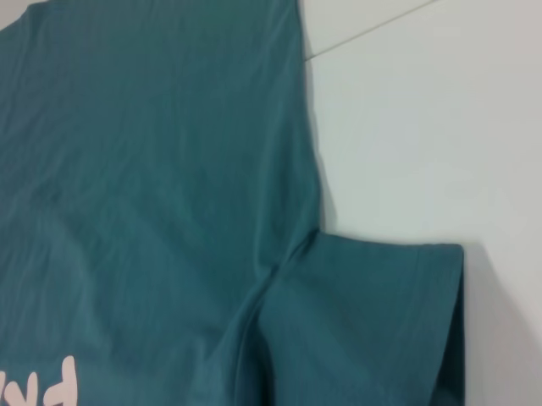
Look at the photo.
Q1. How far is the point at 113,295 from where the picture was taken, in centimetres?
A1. 34.8 cm

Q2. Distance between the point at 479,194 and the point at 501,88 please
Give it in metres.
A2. 0.061 m

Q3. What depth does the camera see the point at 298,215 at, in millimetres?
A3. 298 mm

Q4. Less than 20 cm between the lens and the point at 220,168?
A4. no

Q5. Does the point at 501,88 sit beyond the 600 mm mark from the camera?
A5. no

